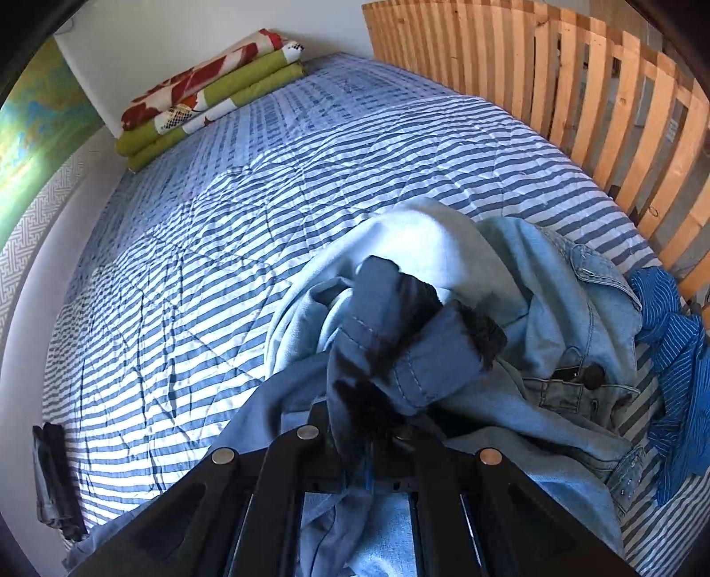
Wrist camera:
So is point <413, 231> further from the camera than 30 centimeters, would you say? no
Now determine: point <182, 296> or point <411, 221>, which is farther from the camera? point <182, 296>
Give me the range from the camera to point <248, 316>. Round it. 28 centimeters
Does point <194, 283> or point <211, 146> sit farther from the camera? point <211, 146>
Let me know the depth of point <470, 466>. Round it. 7 centimeters
